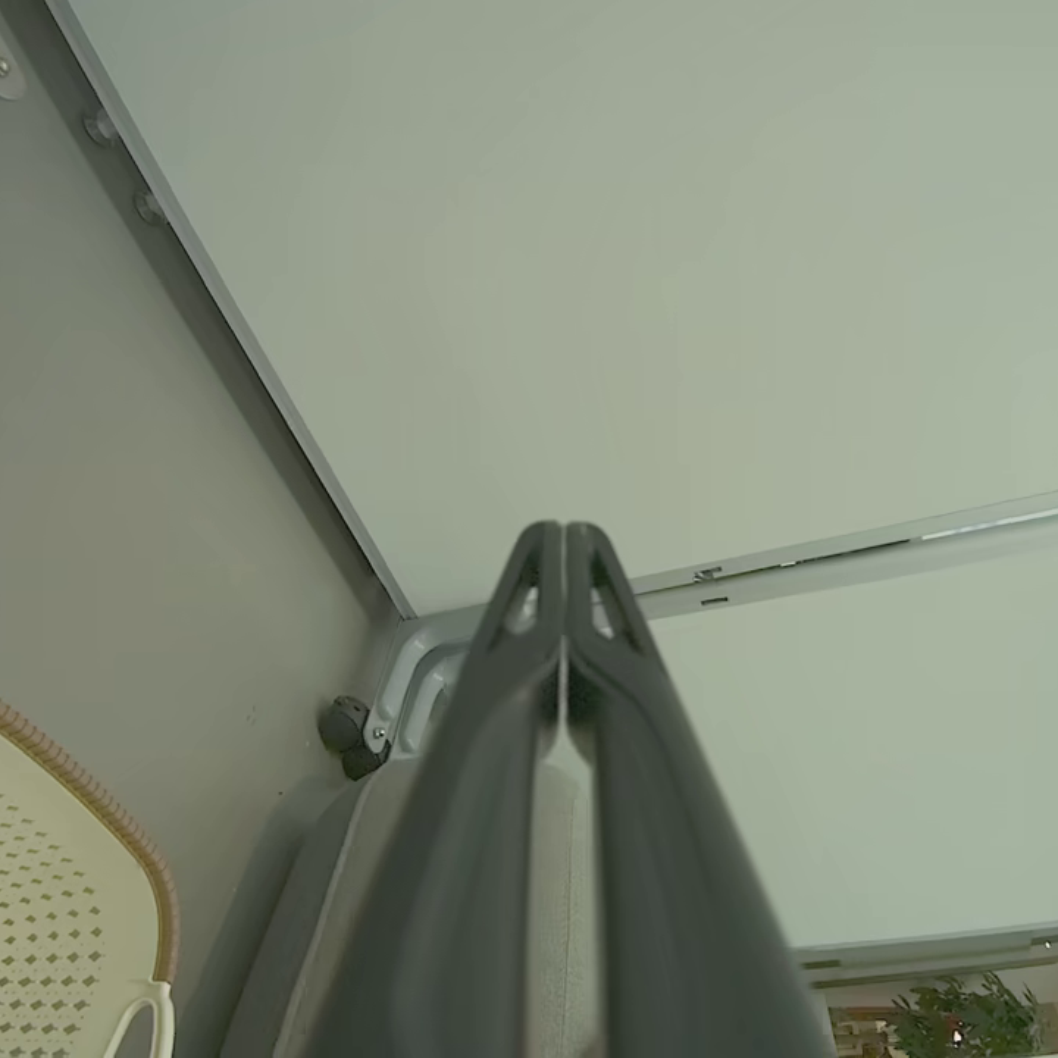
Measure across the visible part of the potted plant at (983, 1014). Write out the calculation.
True span ≈ 78.3 cm
Endpoints: (892, 1014), (1035, 1014)
Span in the image = 1035 − 892 = 143 px
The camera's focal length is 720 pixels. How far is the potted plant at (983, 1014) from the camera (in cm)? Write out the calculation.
Distance = focal length × true span / span in the image = 720 × 78.3 / 143 = 394.2 cm
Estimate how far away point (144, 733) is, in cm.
63.2
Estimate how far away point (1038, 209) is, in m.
0.64
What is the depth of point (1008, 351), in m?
0.73
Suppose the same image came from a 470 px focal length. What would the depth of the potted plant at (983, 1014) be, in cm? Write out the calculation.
Distance = focal length × true span / span in the image = 470 × 78.3 / 143 = 257.3 cm
